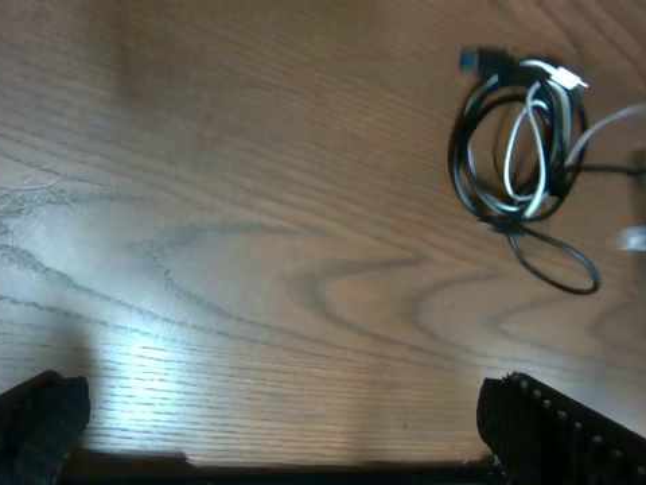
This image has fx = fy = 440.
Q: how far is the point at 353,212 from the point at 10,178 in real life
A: about 8 inches
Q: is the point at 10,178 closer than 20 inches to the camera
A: yes
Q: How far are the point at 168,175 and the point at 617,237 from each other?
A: about 16 inches
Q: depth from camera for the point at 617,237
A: about 17 inches
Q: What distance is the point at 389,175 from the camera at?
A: about 12 inches
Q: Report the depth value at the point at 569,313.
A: about 18 inches
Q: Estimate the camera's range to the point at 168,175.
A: about 10 inches
